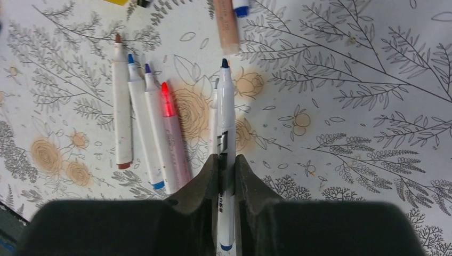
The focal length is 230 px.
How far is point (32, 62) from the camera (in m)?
0.21
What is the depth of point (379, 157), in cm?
15.3
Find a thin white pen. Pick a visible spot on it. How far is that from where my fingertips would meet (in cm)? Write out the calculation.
Where the fingertips would meet: at (226, 159), depth ≈ 14.9 cm
Thin white pen: at (137, 86), depth ≈ 17.7 cm
Ahead = object depth - fingertip depth = 17.7 - 14.9 = 2.8 cm
Right of the fingertips ≈ -6.9 cm
Down from the fingertips ≈ -5.2 cm
Total distance = √(ahead² + right² + down²) = √(2.8² + (-6.9)² + (-5.2)²) = 9.1 cm
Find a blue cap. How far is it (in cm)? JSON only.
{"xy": [240, 10], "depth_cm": 14.4}
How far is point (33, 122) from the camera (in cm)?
23.1
